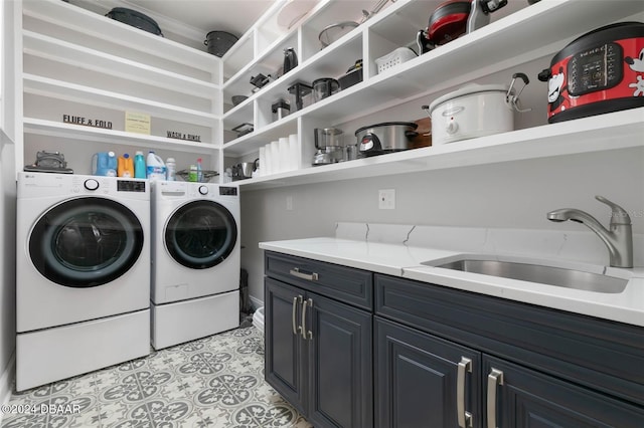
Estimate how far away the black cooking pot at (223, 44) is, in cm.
273.6
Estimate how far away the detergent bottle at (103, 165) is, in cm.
223.2
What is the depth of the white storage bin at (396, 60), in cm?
127.6
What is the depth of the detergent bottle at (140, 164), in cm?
233.8
